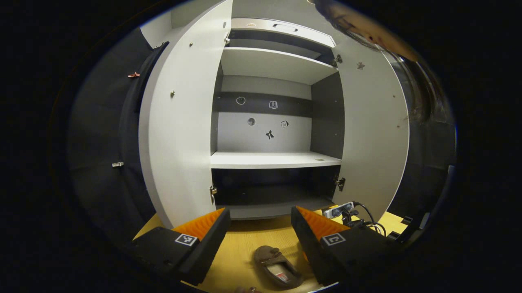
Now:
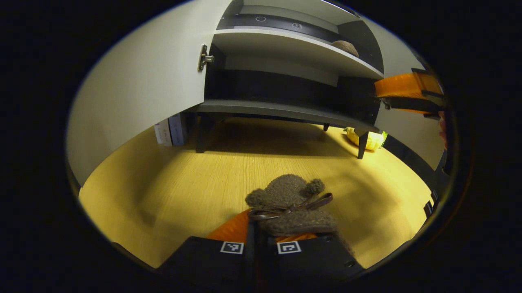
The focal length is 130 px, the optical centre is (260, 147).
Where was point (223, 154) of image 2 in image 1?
[231, 235]
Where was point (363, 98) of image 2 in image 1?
[326, 179]
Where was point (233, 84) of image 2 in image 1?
[225, 175]
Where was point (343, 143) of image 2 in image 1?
hidden
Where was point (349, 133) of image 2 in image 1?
hidden
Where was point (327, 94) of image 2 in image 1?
[300, 172]
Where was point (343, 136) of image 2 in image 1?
hidden
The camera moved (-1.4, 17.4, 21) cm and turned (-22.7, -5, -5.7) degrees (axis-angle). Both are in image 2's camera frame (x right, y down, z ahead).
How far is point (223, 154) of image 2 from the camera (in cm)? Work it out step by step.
Match in image 1: (231, 235)
Lens distortion: too large to triangulate
Depth by eye ≈ 29.9 cm
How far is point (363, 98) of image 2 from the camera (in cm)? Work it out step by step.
Match in image 1: (326, 179)
Lens distortion: too large to triangulate
Depth by eye ≈ 30.5 cm
